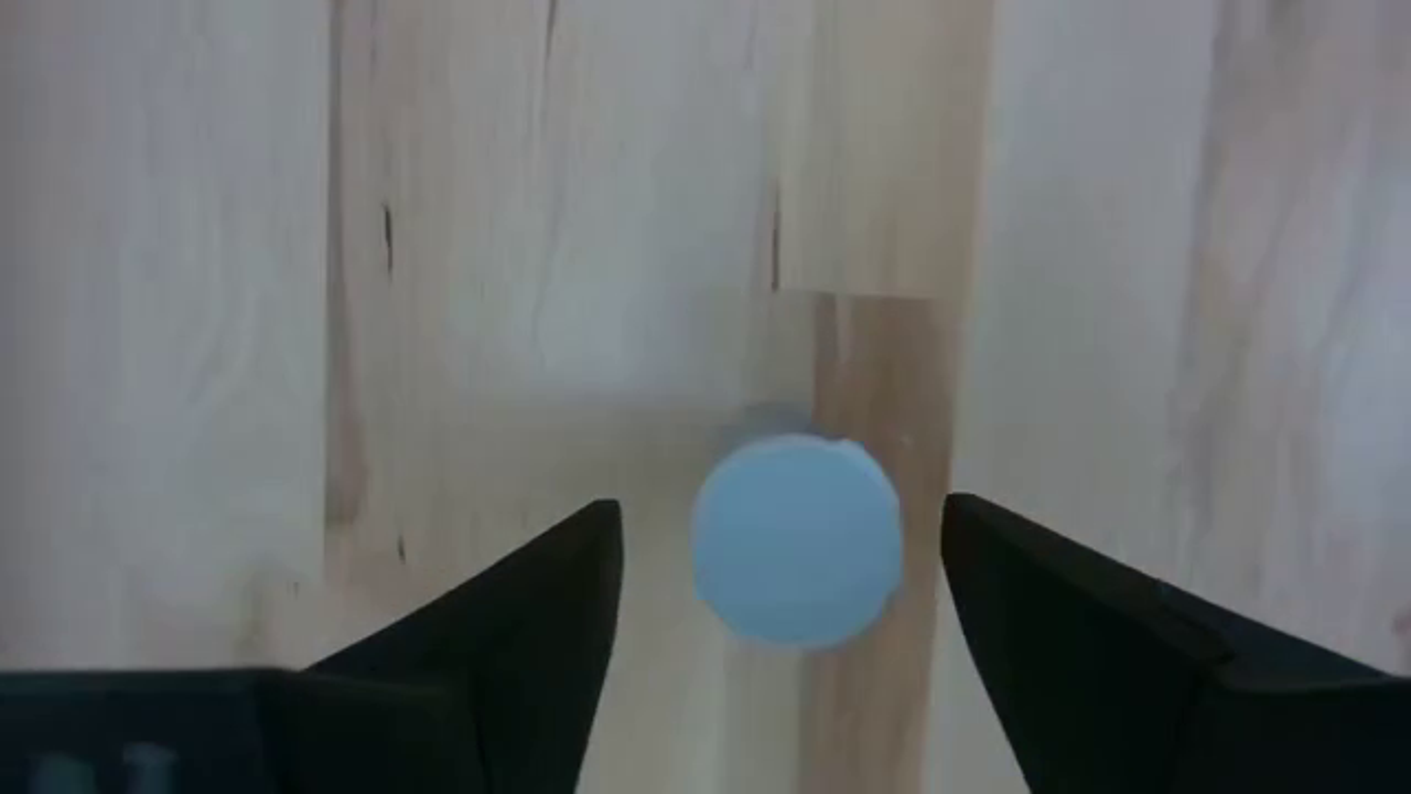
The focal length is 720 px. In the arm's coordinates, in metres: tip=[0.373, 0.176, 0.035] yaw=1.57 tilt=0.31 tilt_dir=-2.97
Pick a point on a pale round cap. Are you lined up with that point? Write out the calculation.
Pale round cap: pixel (794, 541)
Spot straight below the gripper: (777, 529)
Gap right in the image ≈ 0.002 m
Gap up in the image ≈ 0.003 m
Image right, in the arm's axes = (cos(yaw), sin(yaw)) = (cos(1.57), sin(1.57)) = (0.001, 1.000)
Image up, in the arm's axes = (-sin(yaw), cos(yaw)) = (-1.000, 0.001)
Move = gap right × image right + gap up × image up = 0.002 × (0.001, 1.000) + 0.003 × (-1.000, 0.001) = (-0.003, 0.002) m
Goal = tip + move = (0.373, 0.176) + (-0.003, 0.002) = (0.370, 0.178) m
Length of the move = √((-0.003)² + 0.002²) = 0.004 m
Lined up (within 0.02 m)? 0.004 < 0.02, so yes
